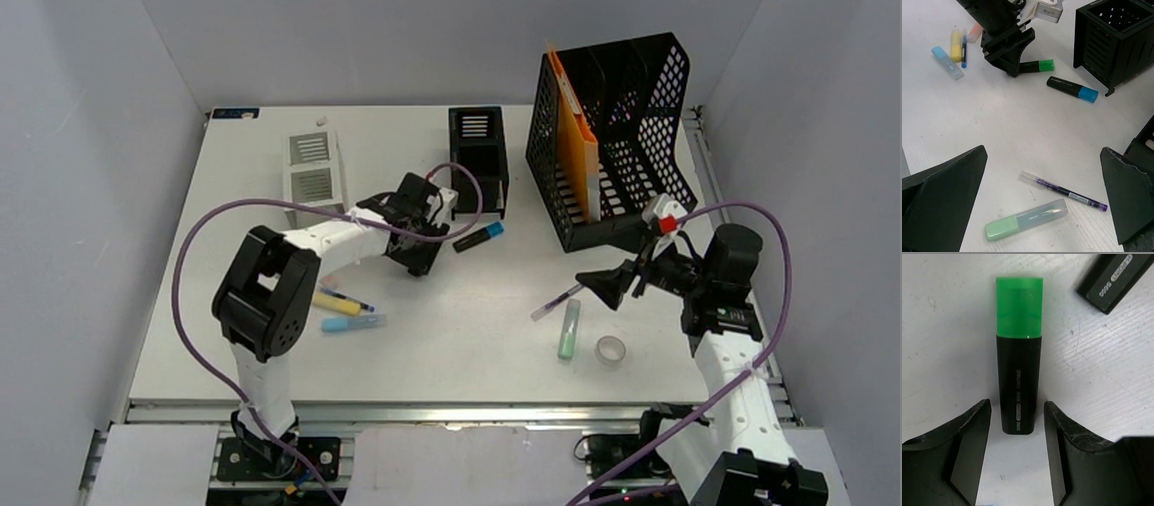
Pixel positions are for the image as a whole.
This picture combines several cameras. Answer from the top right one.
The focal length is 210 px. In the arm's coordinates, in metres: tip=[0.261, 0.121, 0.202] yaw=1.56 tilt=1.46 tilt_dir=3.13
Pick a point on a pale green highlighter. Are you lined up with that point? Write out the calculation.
Pale green highlighter: pixel (1026, 219)
Going straight down, the gripper lands at: (1050, 207)
Offset right in the picture ~ -0.033 m
Offset up in the picture ~ -0.018 m
Picture right, in the arm's axes = (cos(yaw), sin(yaw)) = (cos(1.56), sin(1.56)) = (0.011, 1.000)
Picture up, in the arm's axes = (-sin(yaw), cos(yaw)) = (-1.000, 0.011)
Move = offset right * picture right + offset up * picture up = -0.033 * (0.011, 1.000) + (-0.018) * (-1.000, 0.011) = (0.018, -0.033) m
Target = tip + move = (0.261, 0.121) + (0.018, -0.033) = (0.279, 0.088) m
Length of the move = sqrt(0.018**2 + (-0.033)**2) = 0.038 m
Lined up (within 0.02 m)? 0.038 >= 0.02, so no
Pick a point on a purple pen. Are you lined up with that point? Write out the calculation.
Purple pen: pixel (1064, 193)
Going straight down, the gripper lands at: (1050, 207)
Offset right in the picture ~ 0.022 m
Offset up in the picture ~ 0.019 m
Picture right, in the arm's axes = (cos(yaw), sin(yaw)) = (cos(1.56), sin(1.56)) = (0.011, 1.000)
Picture up, in the arm's axes = (-sin(yaw), cos(yaw)) = (-1.000, 0.011)
Move = offset right * picture right + offset up * picture up = 0.022 * (0.011, 1.000) + 0.019 * (-1.000, 0.011) = (-0.019, 0.022) m
Target = tip + move = (0.261, 0.121) + (-0.019, 0.022) = (0.242, 0.143) m
Length of the move = sqrt((-0.019)**2 + 0.022**2) = 0.029 m
Lined up (within 0.02 m)? 0.029 >= 0.02, so no
